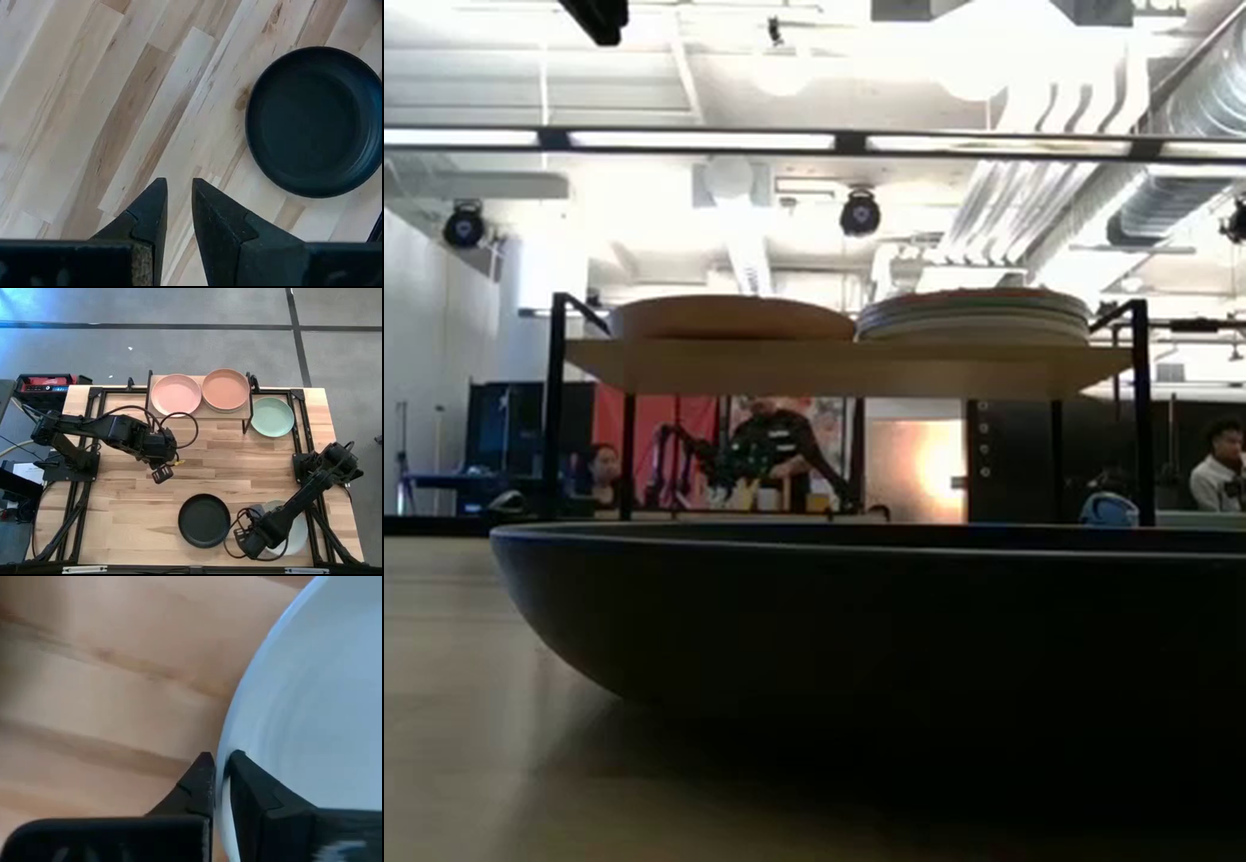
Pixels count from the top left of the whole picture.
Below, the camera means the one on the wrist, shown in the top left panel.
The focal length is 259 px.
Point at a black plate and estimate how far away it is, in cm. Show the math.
Location: (319, 119)
Opposite edges: (319, 46), (319, 198)
Apparent size = 198 − 46 = 152 px
Real size ≈ 19.8 cm
Depth = focal length × real size ÷ apparent size = 259 × 19.8 ÷ 152 = 33.7 cm
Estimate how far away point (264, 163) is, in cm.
33.7
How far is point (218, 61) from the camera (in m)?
0.353
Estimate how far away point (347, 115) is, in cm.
35.4
